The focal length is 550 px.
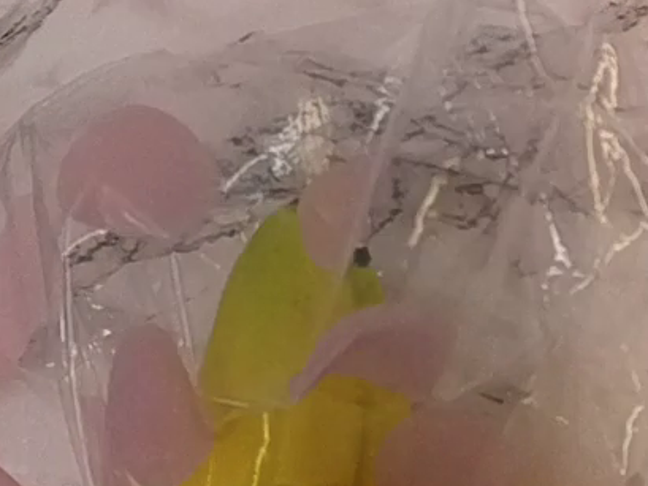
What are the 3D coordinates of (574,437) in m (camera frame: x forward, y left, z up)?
(0.133, -0.069, -0.054)

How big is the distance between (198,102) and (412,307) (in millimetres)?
87

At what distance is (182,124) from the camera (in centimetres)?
15.9

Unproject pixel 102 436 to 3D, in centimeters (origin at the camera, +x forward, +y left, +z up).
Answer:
(15.0, 6.8, -5.7)

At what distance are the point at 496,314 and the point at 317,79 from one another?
0.084 meters

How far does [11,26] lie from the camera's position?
0.173m

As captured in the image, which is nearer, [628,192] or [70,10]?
[628,192]

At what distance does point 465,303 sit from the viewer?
142mm

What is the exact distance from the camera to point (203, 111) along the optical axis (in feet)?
0.520

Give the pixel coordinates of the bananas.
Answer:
[265,453]

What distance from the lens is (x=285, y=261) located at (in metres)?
0.148

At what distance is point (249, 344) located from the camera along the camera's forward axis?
0.147m

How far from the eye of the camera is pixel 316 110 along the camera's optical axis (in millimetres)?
154

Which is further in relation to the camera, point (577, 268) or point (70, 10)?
point (70, 10)

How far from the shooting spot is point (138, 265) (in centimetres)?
15.4

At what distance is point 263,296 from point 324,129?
0.050 m

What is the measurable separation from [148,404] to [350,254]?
7.3cm
